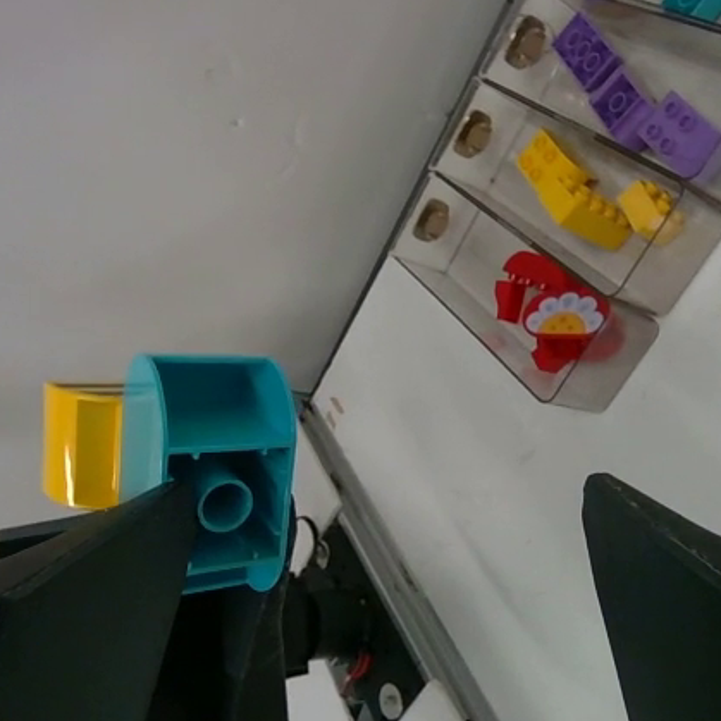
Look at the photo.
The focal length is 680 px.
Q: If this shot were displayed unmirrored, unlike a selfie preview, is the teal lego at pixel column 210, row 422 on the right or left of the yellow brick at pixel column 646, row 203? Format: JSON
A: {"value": "left"}
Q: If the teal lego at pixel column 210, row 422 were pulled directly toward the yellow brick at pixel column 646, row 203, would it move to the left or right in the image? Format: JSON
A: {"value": "right"}
